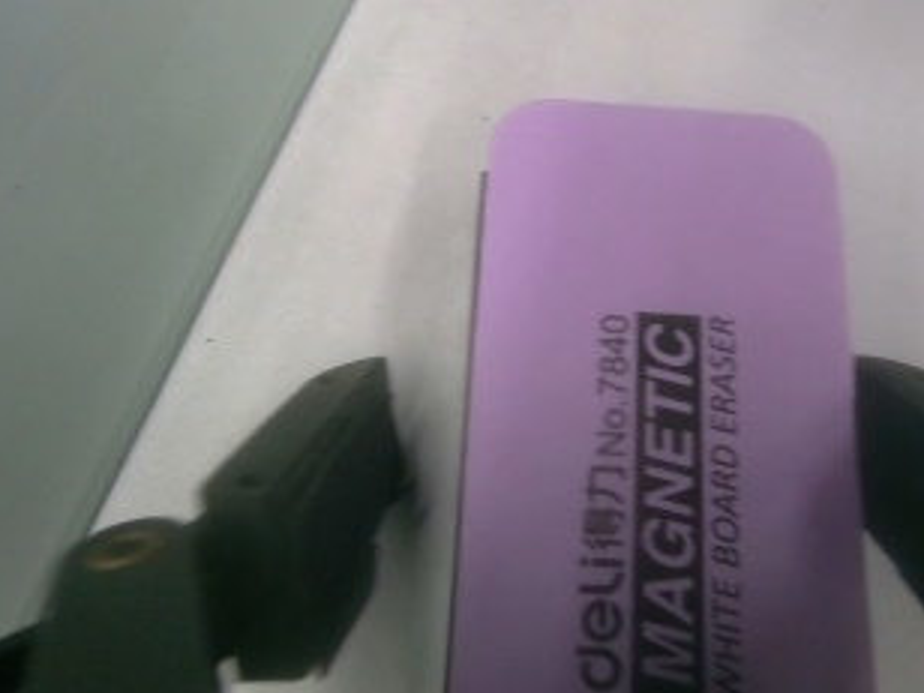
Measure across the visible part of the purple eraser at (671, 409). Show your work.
Physical size ≈ 4.6 cm
Endpoints: (469, 409), (850, 409)
Size in pixels = 850 - 469 = 381 px
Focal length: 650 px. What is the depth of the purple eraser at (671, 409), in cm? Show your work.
Depth = focal length * physical size / size in pixels = 650 * 4.6 / 381 = 7.8 cm
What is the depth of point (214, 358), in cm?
11.0
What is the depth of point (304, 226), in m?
0.12
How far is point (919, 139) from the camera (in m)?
0.13
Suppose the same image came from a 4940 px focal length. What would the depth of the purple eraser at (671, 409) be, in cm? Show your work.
Depth = focal length * physical size / size in pixels = 4940 * 4.6 / 381 = 59.6 cm
